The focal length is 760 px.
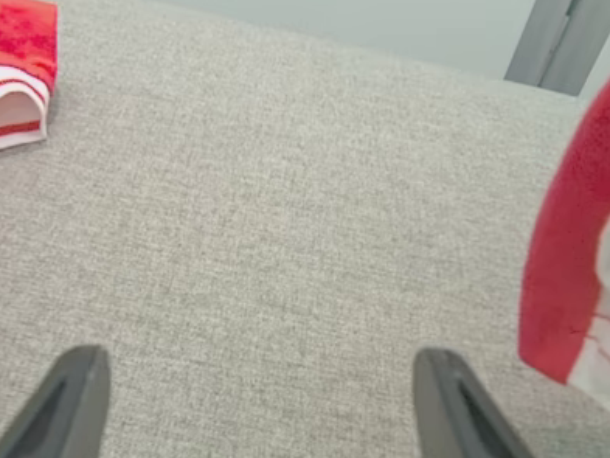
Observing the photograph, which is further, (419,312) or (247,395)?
(419,312)

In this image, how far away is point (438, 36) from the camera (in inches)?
28.81

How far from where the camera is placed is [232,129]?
1.018 ft

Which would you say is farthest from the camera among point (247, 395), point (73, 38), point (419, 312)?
point (73, 38)

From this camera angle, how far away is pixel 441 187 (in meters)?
0.307

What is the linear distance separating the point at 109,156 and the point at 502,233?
14.6 cm

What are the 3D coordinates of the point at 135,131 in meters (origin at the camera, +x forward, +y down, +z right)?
(0.293, -0.037, -0.065)

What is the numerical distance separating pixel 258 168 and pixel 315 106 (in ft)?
0.220

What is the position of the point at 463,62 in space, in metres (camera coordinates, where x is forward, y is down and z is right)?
(0.742, -0.151, 0.144)

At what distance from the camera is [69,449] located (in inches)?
3.26

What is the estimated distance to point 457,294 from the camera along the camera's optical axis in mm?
253

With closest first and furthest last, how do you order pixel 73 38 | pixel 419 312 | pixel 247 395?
pixel 247 395 → pixel 419 312 → pixel 73 38

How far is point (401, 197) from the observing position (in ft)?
0.966

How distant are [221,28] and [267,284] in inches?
8.49

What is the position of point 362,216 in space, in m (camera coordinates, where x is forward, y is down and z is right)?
(0.278, -0.004, 0.020)

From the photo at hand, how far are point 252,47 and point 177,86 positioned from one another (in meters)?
0.075

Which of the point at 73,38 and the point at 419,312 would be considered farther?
the point at 73,38

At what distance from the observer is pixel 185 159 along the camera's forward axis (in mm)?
284

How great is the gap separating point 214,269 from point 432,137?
144 millimetres

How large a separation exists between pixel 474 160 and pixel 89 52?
0.576 feet

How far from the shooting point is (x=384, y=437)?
0.651ft

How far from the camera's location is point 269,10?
2.351ft
